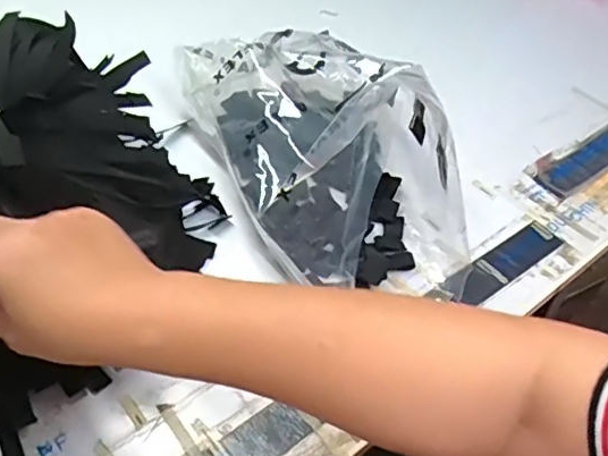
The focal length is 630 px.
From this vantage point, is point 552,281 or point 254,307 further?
point 552,281

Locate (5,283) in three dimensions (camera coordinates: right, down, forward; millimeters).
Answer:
(-147, 27, 314)

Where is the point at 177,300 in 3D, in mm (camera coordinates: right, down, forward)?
(-64, 37, 322)

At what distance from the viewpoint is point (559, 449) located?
28.0 cm

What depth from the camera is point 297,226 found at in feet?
2.12

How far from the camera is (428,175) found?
654mm

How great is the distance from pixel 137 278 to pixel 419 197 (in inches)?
16.15

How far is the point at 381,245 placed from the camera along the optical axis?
618mm

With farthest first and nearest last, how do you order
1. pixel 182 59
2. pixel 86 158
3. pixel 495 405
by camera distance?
1. pixel 182 59
2. pixel 86 158
3. pixel 495 405

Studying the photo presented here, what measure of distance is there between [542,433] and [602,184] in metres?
0.51

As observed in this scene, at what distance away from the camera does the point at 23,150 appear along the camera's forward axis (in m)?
0.45

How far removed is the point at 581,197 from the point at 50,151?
543 mm

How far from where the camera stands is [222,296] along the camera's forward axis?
0.32 metres

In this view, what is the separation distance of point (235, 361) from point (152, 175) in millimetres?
258

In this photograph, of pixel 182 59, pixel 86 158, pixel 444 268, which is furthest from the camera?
pixel 182 59

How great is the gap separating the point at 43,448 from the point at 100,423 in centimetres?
4.3

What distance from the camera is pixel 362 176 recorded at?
48.5 centimetres

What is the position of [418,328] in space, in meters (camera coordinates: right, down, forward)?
(0.056, 0.049, 0.310)

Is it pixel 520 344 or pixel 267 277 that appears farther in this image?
pixel 267 277

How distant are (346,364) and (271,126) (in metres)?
0.31

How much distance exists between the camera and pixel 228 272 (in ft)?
2.02

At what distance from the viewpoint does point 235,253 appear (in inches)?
24.69

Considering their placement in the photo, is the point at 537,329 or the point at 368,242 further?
the point at 368,242
